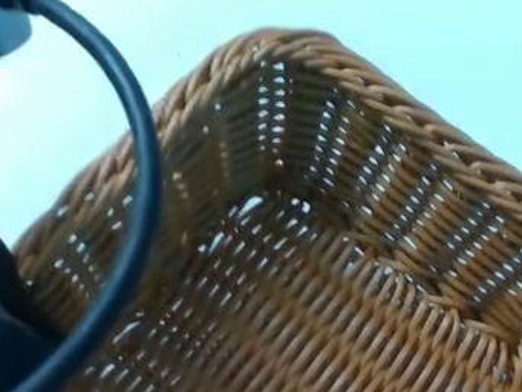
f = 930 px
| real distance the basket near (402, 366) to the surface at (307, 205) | 8.0 cm |
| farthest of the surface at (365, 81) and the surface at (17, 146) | The surface at (17, 146) |
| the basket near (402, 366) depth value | 38.4 cm |
